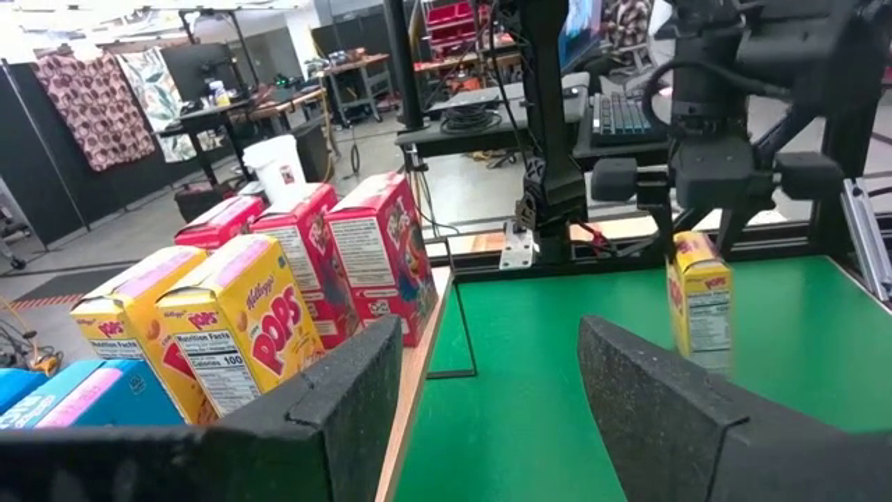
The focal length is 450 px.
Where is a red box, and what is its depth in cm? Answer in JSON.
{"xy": [372, 218], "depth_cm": 31.0}
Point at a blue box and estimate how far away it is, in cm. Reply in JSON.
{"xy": [103, 392], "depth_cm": 17.6}
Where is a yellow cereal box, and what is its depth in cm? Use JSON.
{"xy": [698, 274], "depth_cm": 39.6}
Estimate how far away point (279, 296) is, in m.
0.29
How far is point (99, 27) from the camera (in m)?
4.46
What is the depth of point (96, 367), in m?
0.19
